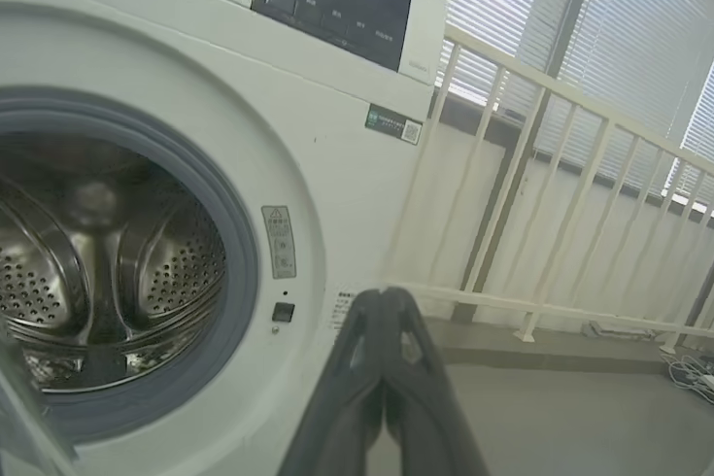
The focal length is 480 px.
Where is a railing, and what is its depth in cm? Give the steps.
Position in the image: (593, 273)
Opposite edges: (514, 324), (620, 116)
Apparent size = √((620 - 514)² + (324 - 116)²) = 233 px
Real size ≈ 91.6 cm
Distance from the camera = focal length · real size / apparent size = 480 · 91.6 / 233 = 188.7 cm
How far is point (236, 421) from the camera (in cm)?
50.2
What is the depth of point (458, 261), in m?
1.693
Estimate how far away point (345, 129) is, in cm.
45.6
